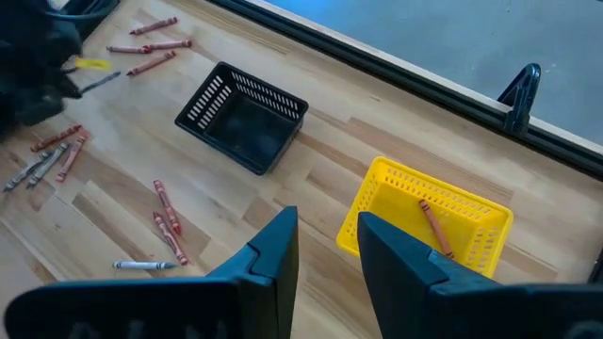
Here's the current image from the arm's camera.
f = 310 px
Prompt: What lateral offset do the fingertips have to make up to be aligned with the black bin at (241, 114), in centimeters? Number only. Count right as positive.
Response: -11.1

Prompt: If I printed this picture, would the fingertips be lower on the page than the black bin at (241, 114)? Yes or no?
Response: yes

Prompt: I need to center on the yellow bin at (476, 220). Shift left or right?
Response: right

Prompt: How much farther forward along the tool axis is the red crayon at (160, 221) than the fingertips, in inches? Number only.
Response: 11.1

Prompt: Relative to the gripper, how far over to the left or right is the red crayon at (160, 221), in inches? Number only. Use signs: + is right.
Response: -8.6

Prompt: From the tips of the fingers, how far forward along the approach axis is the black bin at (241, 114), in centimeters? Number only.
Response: 36.5

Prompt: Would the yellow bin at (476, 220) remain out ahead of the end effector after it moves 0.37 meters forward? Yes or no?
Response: no

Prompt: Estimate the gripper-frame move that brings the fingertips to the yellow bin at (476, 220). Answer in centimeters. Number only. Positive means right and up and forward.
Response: [18.9, -12.7, 22.1]

